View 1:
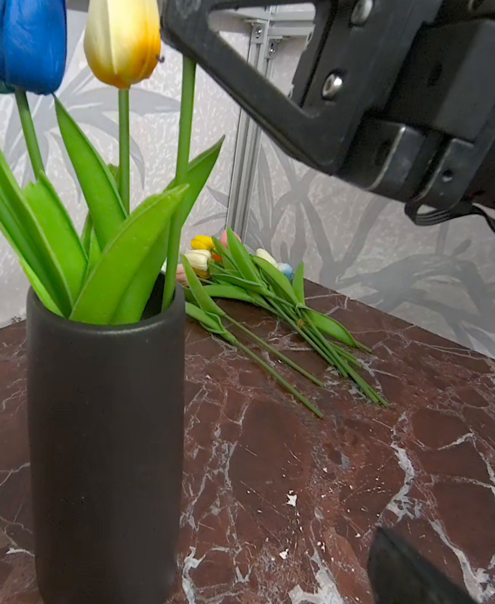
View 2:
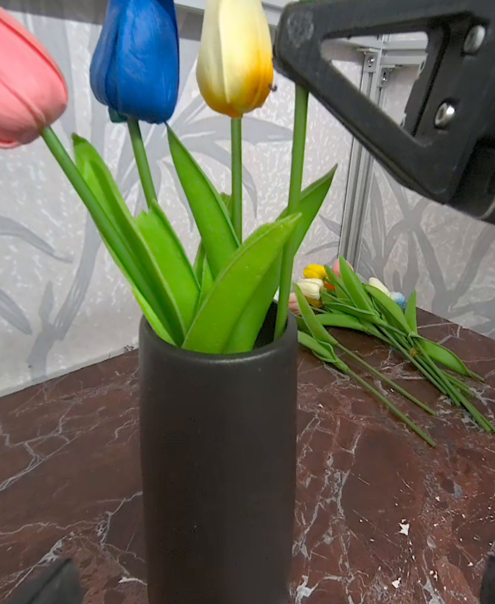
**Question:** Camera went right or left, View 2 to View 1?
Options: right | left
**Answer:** right

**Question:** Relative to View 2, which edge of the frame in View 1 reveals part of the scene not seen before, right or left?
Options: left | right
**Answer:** right

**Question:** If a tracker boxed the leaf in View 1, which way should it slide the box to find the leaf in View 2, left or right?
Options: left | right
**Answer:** right

